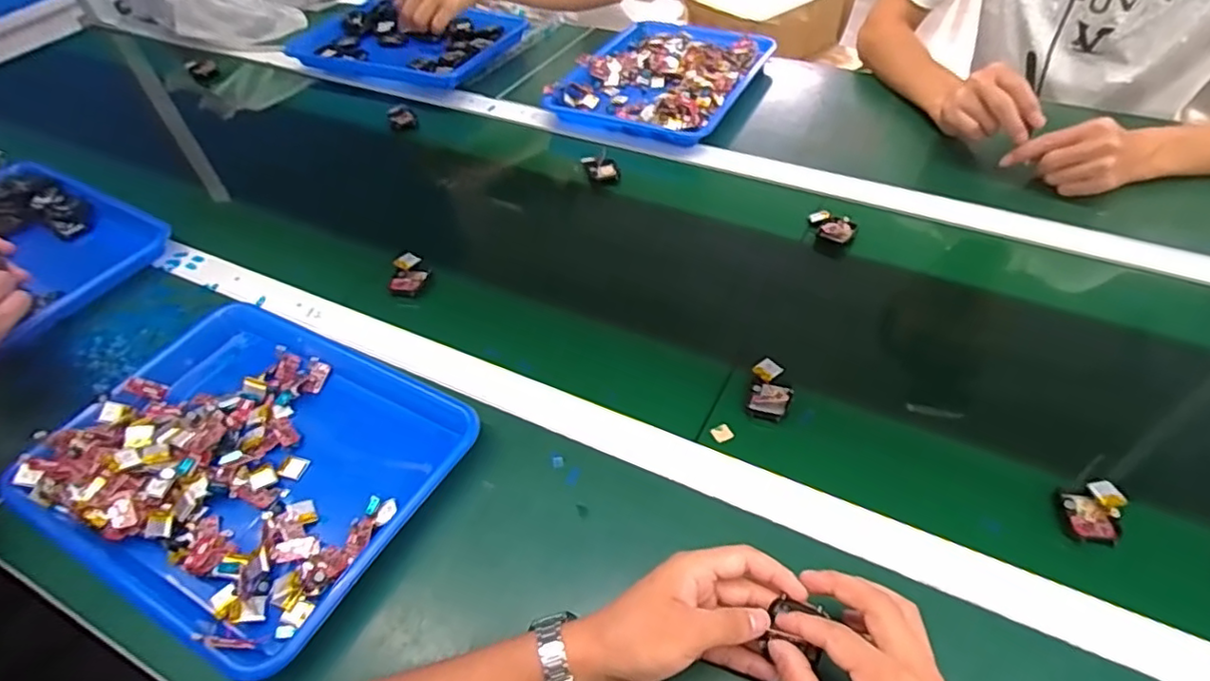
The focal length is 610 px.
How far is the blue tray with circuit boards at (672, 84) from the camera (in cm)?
89.9
